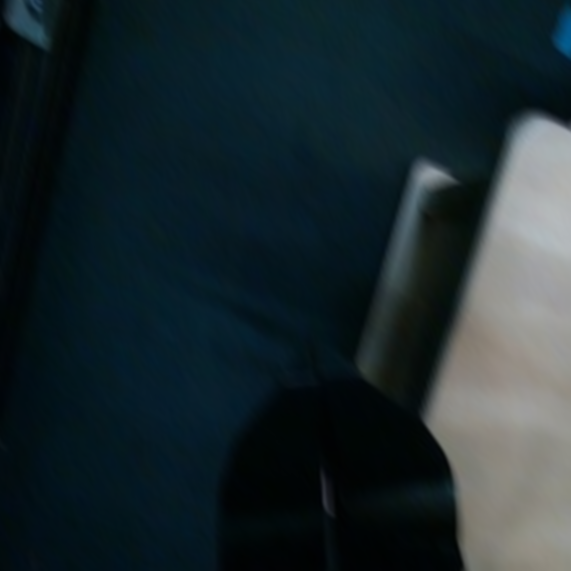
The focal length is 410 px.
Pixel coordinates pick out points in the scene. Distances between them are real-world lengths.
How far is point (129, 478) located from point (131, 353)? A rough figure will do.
62 mm
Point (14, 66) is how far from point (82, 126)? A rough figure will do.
37 mm
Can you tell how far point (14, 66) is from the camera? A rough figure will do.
227 mm
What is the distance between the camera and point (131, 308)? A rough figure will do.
249 mm
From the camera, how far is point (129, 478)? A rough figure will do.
261 mm
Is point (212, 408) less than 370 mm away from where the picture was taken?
Yes
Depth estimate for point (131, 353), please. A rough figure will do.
252 mm
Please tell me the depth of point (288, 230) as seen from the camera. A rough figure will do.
240 mm
